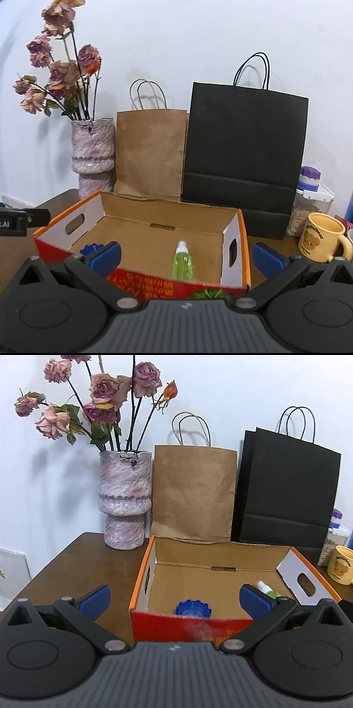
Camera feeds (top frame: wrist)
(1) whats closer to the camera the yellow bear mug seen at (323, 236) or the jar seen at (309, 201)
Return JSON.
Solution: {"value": "yellow bear mug"}
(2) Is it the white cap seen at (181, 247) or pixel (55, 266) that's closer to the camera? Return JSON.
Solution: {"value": "pixel (55, 266)"}
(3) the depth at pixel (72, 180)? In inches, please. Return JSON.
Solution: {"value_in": 27.7}
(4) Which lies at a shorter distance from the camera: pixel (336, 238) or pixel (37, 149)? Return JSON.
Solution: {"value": "pixel (336, 238)"}
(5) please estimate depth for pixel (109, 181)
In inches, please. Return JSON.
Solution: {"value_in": 22.9}
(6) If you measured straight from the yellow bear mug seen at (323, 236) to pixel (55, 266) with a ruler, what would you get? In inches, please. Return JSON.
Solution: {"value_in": 16.8}
